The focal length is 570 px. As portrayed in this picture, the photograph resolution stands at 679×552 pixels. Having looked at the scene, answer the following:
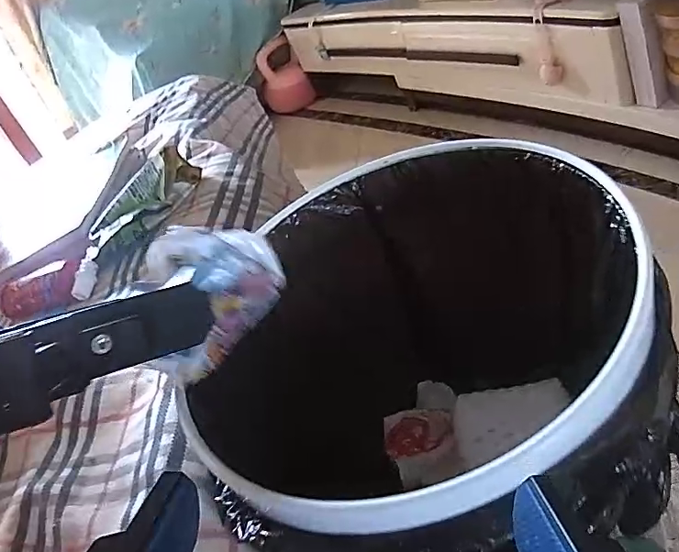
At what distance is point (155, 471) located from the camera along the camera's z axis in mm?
217

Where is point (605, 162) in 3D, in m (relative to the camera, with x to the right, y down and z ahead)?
(0.533, -0.239, 1.041)

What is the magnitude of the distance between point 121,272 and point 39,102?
242.3 centimetres

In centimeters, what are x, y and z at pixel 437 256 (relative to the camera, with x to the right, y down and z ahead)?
(5.5, -1.1, 31.5)

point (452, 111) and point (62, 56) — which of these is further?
point (62, 56)

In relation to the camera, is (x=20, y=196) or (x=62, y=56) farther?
(x=62, y=56)

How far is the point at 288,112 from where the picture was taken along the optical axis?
1.89m

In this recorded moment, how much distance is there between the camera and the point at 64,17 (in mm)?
1908

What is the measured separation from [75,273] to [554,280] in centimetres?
33.1

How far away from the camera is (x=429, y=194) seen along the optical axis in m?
0.30

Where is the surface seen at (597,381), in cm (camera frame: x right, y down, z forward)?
(7.4, 2.9, 14.8)

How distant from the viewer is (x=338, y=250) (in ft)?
1.03

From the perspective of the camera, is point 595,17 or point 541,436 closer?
point 541,436

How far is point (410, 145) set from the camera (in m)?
1.40

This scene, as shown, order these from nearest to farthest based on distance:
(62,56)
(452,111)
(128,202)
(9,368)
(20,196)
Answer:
1. (9,368)
2. (128,202)
3. (20,196)
4. (452,111)
5. (62,56)

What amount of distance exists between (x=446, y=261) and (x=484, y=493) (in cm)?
18.4

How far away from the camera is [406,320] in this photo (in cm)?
33.7

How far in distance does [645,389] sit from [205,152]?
426 millimetres

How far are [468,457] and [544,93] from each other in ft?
3.46

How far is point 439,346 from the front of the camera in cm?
33.5

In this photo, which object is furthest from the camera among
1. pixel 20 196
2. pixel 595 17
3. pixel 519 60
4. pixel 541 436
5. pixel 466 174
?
pixel 519 60

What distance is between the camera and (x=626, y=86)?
946mm

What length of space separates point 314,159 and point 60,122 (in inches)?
60.33
